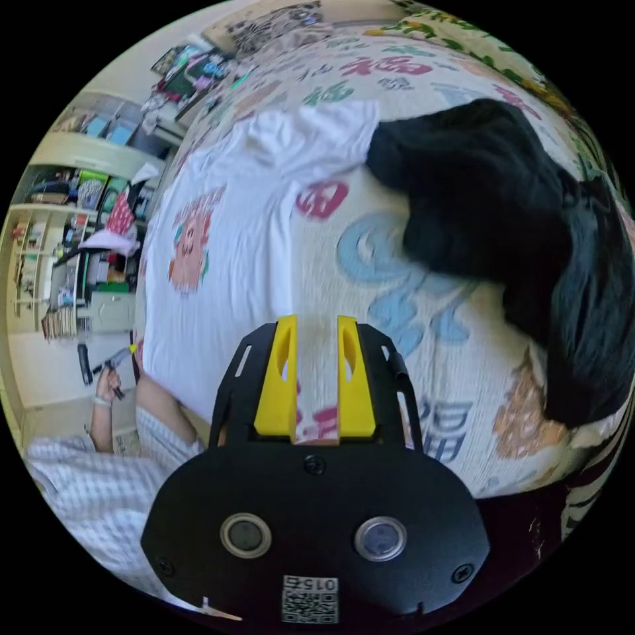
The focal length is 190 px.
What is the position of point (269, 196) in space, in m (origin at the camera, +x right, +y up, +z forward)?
(-0.079, 0.205, 0.254)

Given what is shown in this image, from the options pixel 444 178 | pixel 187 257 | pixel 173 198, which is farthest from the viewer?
pixel 173 198

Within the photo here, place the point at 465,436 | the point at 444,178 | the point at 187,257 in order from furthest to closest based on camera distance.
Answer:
the point at 187,257, the point at 465,436, the point at 444,178

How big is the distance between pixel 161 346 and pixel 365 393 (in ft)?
2.053

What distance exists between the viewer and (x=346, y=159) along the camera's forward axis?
0.200 metres

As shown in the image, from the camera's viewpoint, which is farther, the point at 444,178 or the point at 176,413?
the point at 176,413

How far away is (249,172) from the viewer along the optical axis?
0.275 metres

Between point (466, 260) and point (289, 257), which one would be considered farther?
point (289, 257)

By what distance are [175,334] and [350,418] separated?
0.507m

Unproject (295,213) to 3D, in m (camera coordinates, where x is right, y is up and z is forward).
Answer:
(-0.033, 0.154, 0.234)

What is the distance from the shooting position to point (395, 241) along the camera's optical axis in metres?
0.187

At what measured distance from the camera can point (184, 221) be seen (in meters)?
0.374

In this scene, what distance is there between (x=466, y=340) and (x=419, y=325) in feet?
0.189

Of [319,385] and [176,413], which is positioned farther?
[176,413]

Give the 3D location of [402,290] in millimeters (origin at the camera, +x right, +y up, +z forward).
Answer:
(91, 35, 187)

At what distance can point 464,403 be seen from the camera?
162 mm

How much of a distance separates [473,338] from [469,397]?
0.068 meters

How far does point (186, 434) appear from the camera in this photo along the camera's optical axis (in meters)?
0.422

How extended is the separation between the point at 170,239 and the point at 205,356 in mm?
375

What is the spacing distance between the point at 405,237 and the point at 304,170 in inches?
7.29

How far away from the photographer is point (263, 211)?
0.259 metres

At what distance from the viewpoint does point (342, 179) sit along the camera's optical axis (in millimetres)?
205

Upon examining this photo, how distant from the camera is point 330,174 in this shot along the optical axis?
0.690ft
